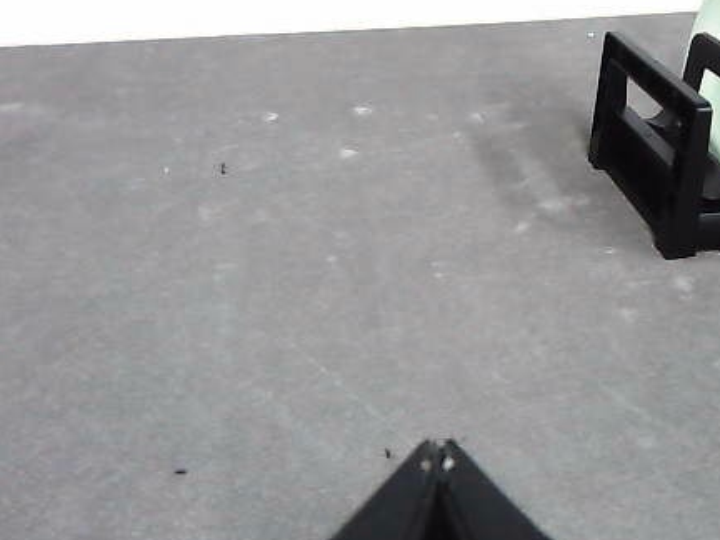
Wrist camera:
[request] How far are the spot at pixel x=459, y=499 and the spot at pixel x=537, y=209 from each other?
[A] 484 mm [B] 154 mm [C] 226 mm [D] 331 mm
[reply] D
[request] What's the camera's distance to the spot at pixel x=607, y=64?
[A] 611 mm [B] 218 mm [C] 433 mm [D] 307 mm
[reply] C
[request] Find the depth of the spot at pixel x=472, y=260.
[A] 175 mm [B] 374 mm
[reply] B
